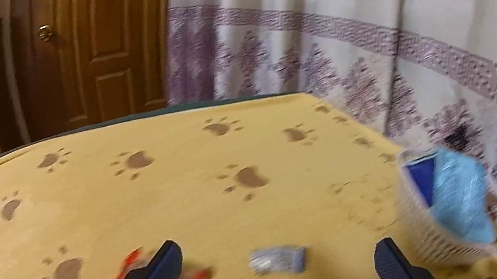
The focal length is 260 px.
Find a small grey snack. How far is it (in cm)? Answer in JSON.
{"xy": [281, 257], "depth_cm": 23.0}
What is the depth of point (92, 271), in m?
0.189
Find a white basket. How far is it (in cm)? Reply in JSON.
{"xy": [438, 246], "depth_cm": 20.4}
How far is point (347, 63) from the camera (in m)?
0.509
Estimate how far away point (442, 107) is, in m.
0.360
